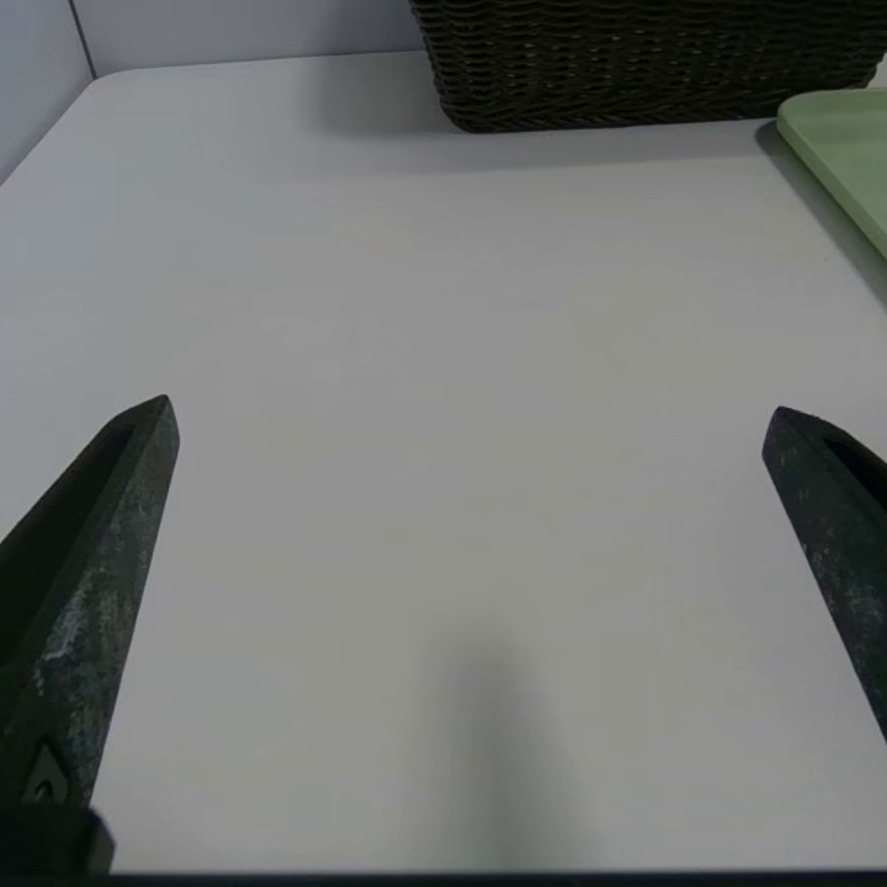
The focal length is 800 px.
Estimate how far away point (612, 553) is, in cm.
22.5
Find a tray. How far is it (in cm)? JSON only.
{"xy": [878, 139], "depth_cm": 40.5}
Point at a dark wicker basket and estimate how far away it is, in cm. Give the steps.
Position in the image: (543, 63)
Edge pixels: (431, 65), (875, 65)
Size in pixels = 875 - 431 = 444 px
Physical size ≈ 23.5 cm
Depth = focal length * physical size / size in pixels = 800 * 23.5 / 444 = 42.3 cm
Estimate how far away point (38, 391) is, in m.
0.300
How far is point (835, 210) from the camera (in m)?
0.360
